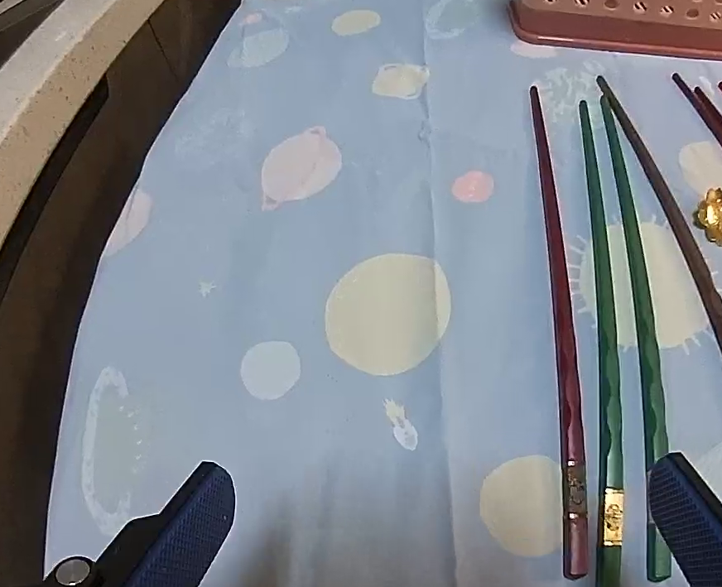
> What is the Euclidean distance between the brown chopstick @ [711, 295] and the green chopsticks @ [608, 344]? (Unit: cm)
5.4
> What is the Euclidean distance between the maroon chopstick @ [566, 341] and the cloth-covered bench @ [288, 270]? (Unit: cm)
11.9
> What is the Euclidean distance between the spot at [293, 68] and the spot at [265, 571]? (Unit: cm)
28.1
